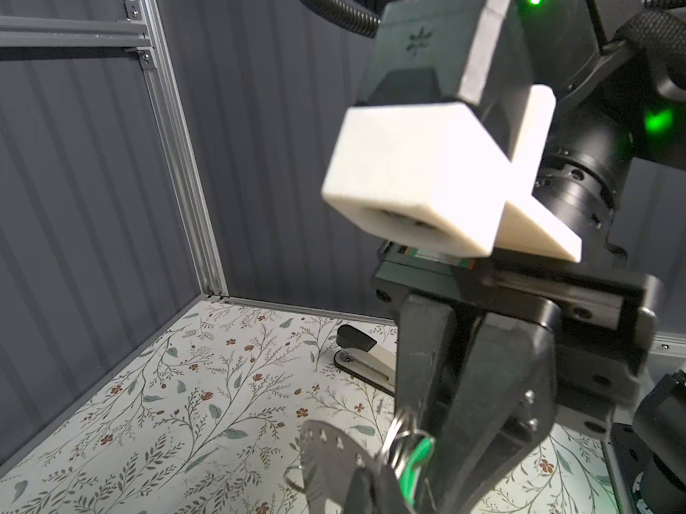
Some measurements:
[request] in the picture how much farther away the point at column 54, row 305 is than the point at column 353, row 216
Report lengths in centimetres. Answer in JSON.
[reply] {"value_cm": 49.2}
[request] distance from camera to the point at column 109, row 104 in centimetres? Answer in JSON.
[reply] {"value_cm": 63.8}
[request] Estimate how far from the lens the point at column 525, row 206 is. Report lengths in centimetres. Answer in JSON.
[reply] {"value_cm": 9.4}
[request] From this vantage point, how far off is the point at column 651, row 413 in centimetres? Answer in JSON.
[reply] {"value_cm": 32.8}
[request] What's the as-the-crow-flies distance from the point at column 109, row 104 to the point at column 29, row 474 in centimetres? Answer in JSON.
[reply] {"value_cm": 49.1}
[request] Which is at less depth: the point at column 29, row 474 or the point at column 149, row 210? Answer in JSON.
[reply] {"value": "point at column 29, row 474"}
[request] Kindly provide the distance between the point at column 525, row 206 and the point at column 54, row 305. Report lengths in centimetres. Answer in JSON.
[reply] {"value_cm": 67.3}
